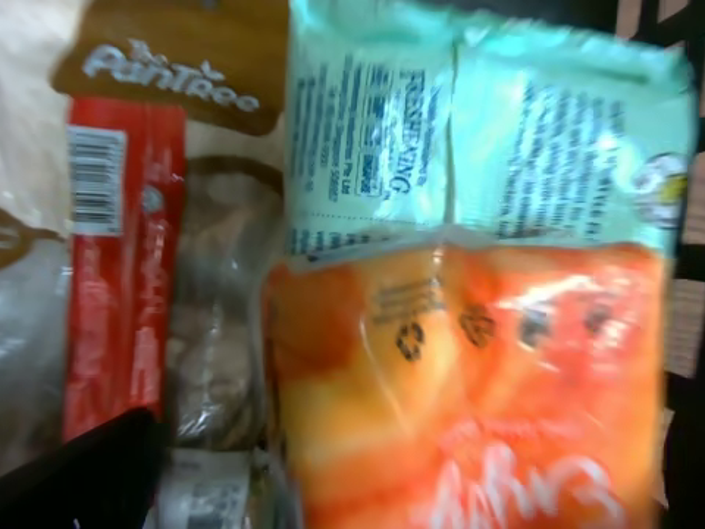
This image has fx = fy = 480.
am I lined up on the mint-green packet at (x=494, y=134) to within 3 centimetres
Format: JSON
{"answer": false}
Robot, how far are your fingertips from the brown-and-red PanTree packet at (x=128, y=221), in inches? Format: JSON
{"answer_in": 4.3}
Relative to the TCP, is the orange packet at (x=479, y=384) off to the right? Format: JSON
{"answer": true}
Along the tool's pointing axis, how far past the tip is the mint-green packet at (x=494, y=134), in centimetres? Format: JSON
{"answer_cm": 0.9}
